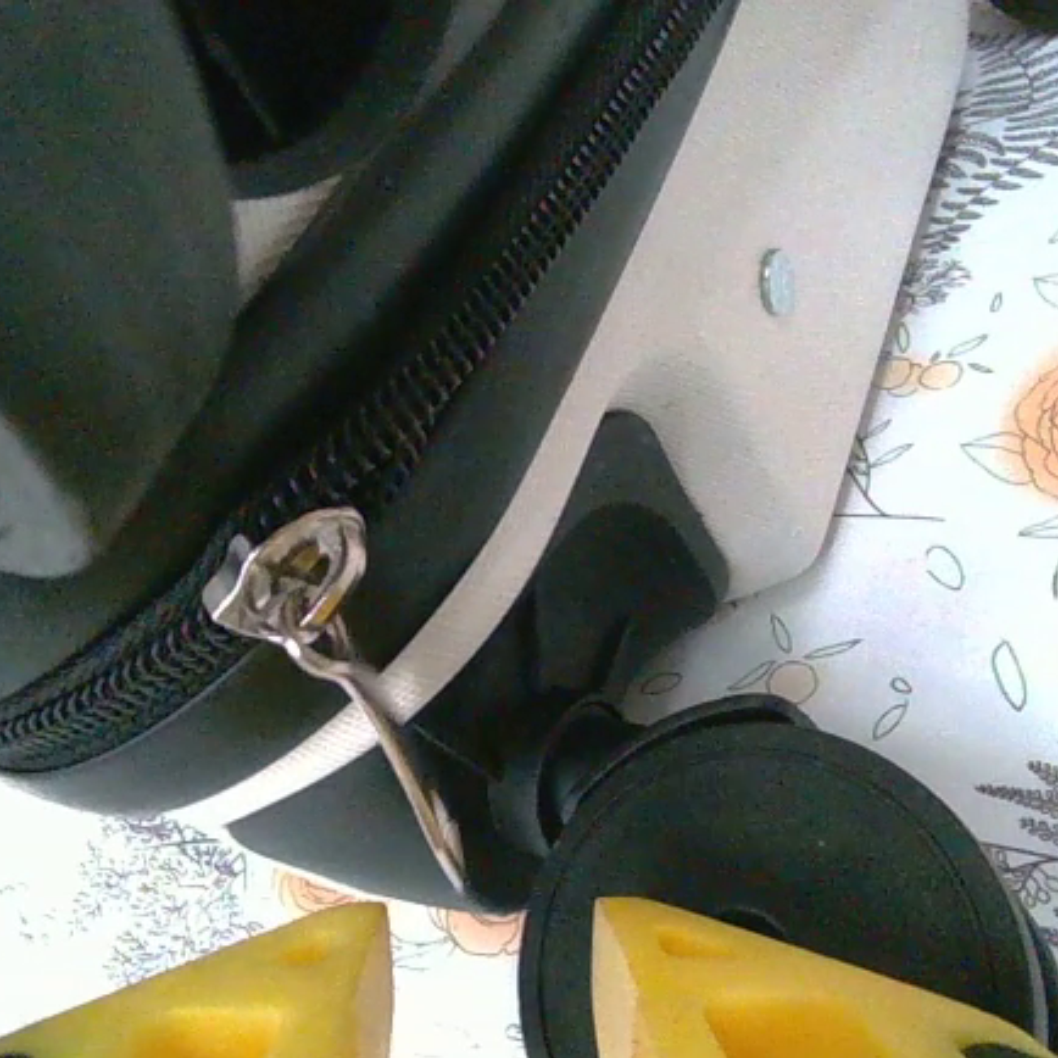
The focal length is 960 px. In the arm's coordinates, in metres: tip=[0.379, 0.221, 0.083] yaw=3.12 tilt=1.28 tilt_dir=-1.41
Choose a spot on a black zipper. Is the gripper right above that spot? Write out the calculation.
Black zipper: at (140, 671)
Spot straight below the gripper: (492, 947)
Gap right in the image ~ -0.011 m
Gap up in the image ~ 0.012 m
Image right, in the arm's axes = (cos(yaw), sin(yaw)) = (cos(3.12), sin(3.12)) = (-1.000, 0.022)
Image up, in the arm's axes = (-sin(yaw), cos(yaw)) = (-0.022, -1.000)
Move = gap right * image right + gap up * image up = -0.011 * (-1.000, 0.022) + 0.012 * (-0.022, -1.000) = (0.011, -0.012) m
Target = tip + move = (0.379, 0.221) + (0.011, -0.012) = (0.390, 0.209) m
Distance to move = sqrt(0.011**2 + (-0.012)**2) = 0.016 m
Lined up (within 0.02 m)? 0.016 < 0.02, so yes
